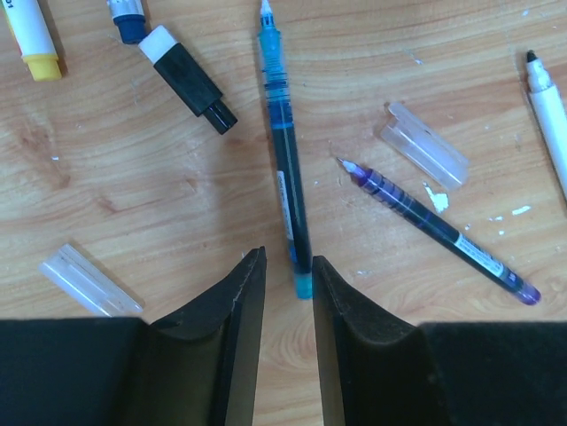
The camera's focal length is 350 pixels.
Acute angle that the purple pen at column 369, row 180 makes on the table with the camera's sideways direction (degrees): 34
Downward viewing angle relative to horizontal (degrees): 73
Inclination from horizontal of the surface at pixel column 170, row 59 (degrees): 1
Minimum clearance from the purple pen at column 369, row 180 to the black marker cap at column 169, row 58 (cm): 4.4
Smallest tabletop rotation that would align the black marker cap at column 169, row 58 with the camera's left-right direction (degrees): 51
